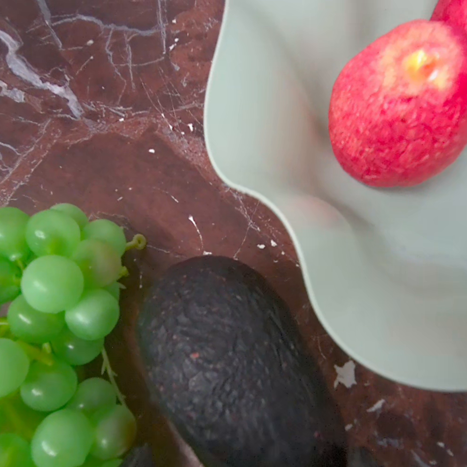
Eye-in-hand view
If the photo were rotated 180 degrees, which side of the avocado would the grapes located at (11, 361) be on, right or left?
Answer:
Right
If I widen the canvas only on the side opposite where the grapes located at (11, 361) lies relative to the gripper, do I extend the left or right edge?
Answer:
Right
